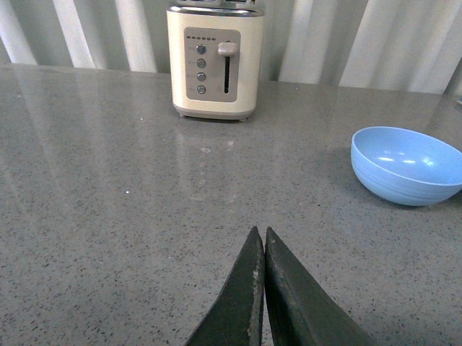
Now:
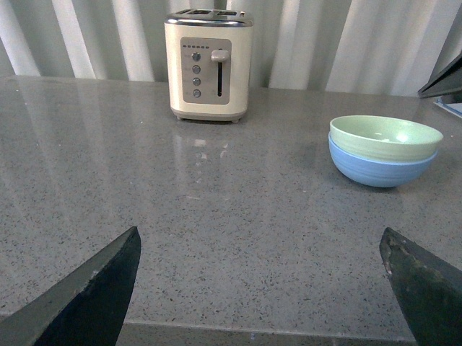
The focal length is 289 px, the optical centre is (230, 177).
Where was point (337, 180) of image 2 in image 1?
[355, 192]
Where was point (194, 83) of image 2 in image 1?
[199, 78]
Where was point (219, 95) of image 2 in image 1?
[226, 92]
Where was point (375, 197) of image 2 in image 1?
[398, 214]
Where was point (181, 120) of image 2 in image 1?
[184, 117]
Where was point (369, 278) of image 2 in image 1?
[396, 318]
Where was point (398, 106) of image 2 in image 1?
[418, 104]
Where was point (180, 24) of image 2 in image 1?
[183, 13]
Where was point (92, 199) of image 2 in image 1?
[83, 211]
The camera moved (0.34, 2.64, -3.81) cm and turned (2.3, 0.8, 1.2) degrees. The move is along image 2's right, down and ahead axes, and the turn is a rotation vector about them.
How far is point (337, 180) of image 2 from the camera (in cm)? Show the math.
Same point in image 1: (355, 192)
Lens distortion: small
Corrected for the turn = (355, 192) rotated by (-2.3, -0.8, -1.2) degrees = (351, 201)
Shift in y = 201 - 180 = 21 px
Pixels from centre = 201 - 177 = 24 px
Depth = (focal length * move down - pixels from centre * move ahead) / shift = (289 * 2.64 - 24 * (-3.81)) / 21 = (762.96 - (-91.44)) / 21 = 854.4 / 21 = 40.7 cm
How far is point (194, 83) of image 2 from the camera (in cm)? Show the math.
Same point in image 1: (199, 78)
Lens distortion: small
Corrected for the turn = (199, 78) rotated by (-2.3, -0.8, -1.2) degrees = (193, 91)
Shift in y = 91 - 83 = 8 px, too small to triangulate
Depth: about 50.1 cm
